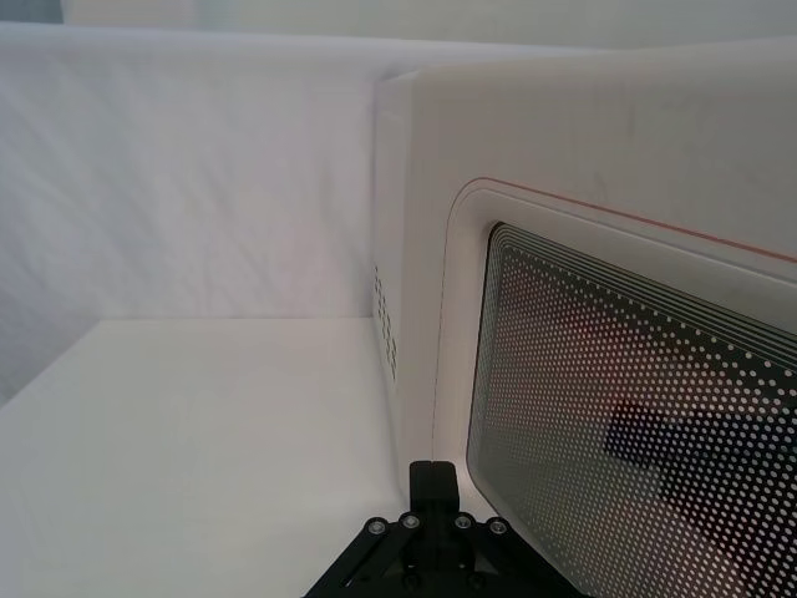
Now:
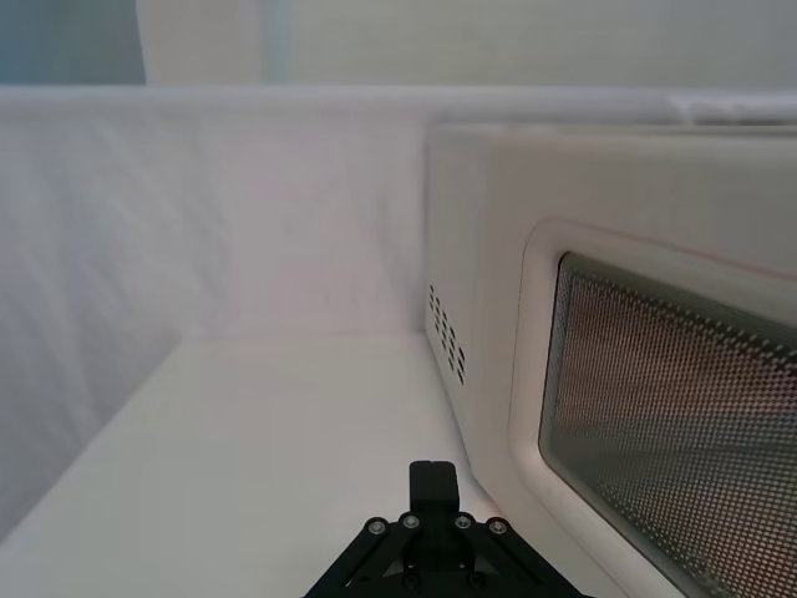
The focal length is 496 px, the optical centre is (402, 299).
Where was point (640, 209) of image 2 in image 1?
[576, 160]
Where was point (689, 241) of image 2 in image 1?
[634, 200]
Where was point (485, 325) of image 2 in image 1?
[409, 311]
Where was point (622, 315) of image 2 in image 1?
[555, 302]
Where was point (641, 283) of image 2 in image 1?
[578, 260]
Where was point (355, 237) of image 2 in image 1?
[296, 211]
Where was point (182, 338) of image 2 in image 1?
[104, 318]
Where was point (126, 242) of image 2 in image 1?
[35, 209]
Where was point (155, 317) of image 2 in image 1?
[72, 294]
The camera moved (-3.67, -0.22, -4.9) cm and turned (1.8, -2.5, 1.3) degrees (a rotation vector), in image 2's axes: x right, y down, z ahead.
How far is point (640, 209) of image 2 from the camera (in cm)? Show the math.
In image 1: (576, 160)
Lens distortion: small
Without the rotation = (576, 160) rotated by (-1.8, 2.5, -1.3) degrees = (596, 170)
Parallax in x = 596 - 640 = -44 px
Pixels from centre = 596 - 402 = 194 px
Depth = (focal length * move right - pixels from centre * move ahead) / parallax = (496 * (-3.67) - 194 * (-4.9)) / (-44) = (-1820.32 - (-950.6)) / (-44) = -869.72 / (-44) = 19.8 cm
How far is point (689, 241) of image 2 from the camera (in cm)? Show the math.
In image 1: (634, 200)
Lens distortion: small
Without the rotation = (634, 200) rotated by (-1.8, 2.5, -1.3) degrees = (657, 209)
Parallax in x = 657 - 689 = -32 px
Pixels from centre = 657 - 402 = 255 px
Depth = (focal length * move right - pixels from centre * move ahead) / parallax = (496 * (-3.67) - 255 * (-4.9)) / (-32) = (-1820.32 - (-1249.5)) / (-32) = -570.82 / (-32) = 17.8 cm
